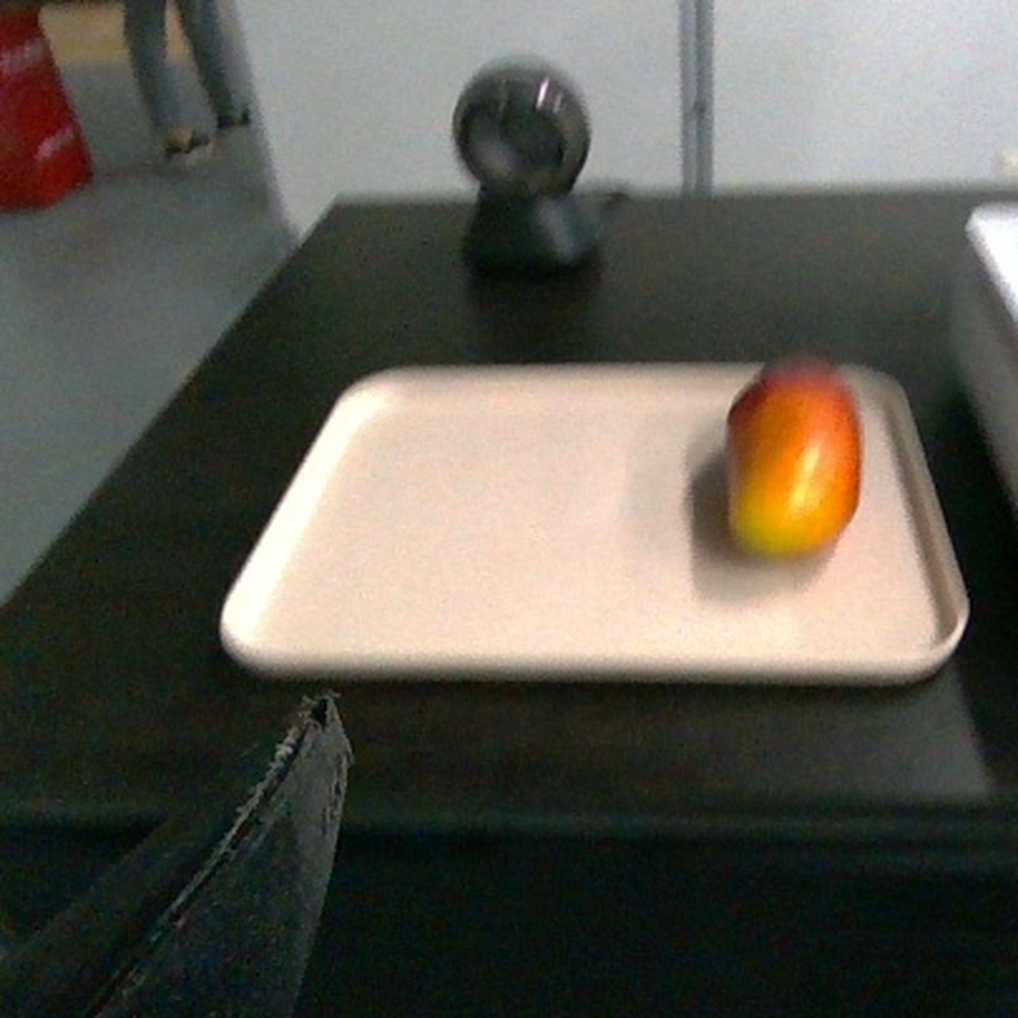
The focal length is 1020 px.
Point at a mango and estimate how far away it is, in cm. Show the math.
Location: (798, 453)
Edges: (727, 459), (860, 459)
Apparent size = 860 - 727 = 133 px
Physical size ≈ 5.7 cm
Depth = focal length × physical size / apparent size = 1020 × 5.7 / 133 = 43.7 cm
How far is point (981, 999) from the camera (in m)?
0.38
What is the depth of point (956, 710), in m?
0.38
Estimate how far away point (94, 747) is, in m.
0.38
